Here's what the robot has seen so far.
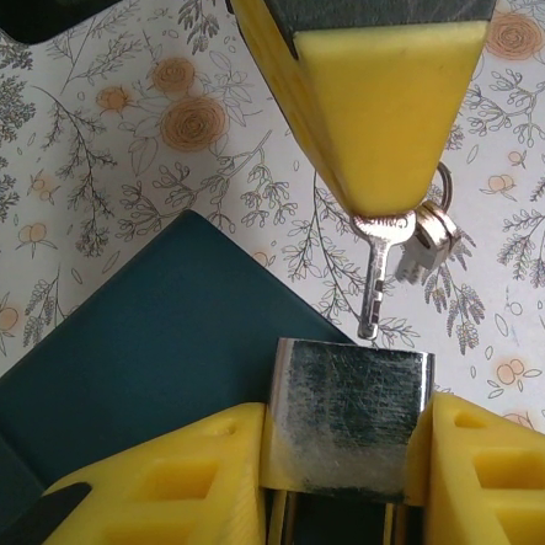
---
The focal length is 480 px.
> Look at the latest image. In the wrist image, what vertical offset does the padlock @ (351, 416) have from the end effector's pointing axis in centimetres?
1.0 centimeters up
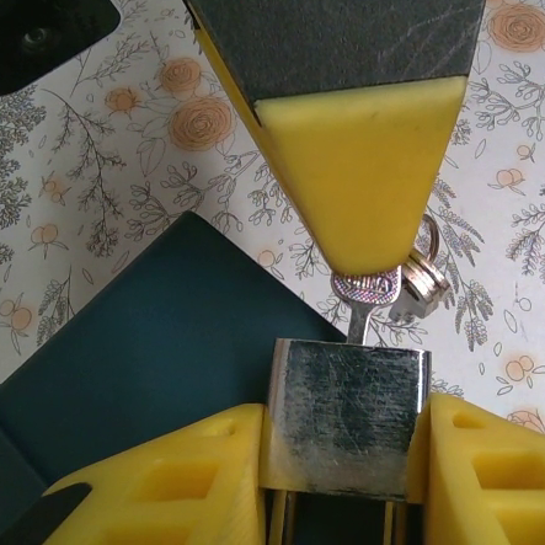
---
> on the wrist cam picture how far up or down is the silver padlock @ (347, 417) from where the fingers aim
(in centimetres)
0.9 centimeters up
